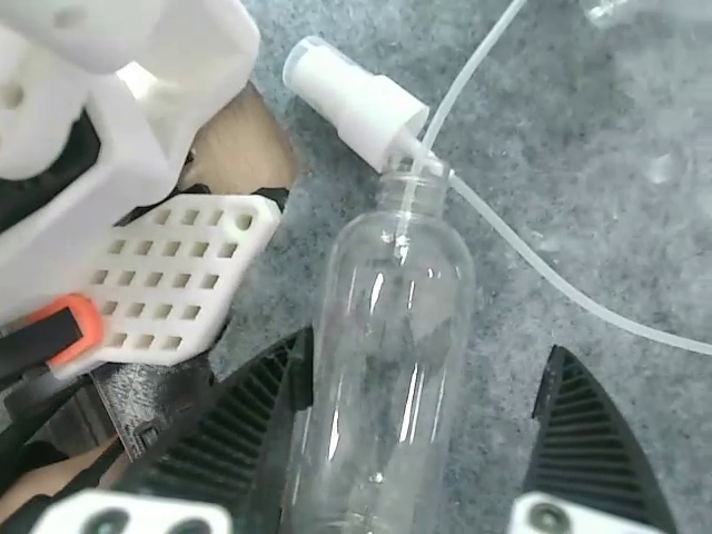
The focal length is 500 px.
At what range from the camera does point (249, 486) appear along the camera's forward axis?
0.085 meters

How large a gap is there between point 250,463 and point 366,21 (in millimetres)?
138

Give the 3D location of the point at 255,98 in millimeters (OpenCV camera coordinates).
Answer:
(-37, -56, 167)

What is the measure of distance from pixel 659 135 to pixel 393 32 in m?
0.088

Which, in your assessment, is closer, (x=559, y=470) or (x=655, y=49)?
(x=559, y=470)

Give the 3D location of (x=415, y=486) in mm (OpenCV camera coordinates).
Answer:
(16, 69, 159)

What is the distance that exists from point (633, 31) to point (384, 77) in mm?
77

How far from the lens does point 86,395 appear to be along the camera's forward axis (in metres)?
0.175

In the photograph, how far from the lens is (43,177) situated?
0.106 m

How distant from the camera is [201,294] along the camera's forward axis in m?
0.151

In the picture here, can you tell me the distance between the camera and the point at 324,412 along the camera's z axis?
15.9 cm

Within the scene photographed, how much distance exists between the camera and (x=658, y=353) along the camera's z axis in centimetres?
15.4

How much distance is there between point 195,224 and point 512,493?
0.428 ft

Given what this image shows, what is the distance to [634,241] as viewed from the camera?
0.504ft

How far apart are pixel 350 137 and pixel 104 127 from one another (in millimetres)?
67

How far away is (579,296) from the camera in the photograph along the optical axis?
0.155m

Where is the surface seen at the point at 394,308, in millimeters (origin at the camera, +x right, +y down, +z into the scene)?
(9, 13, 153)

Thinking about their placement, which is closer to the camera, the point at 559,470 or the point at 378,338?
the point at 559,470

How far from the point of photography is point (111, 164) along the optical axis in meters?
0.113

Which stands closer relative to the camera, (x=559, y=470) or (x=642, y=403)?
(x=559, y=470)

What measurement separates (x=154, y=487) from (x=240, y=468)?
0.047 ft
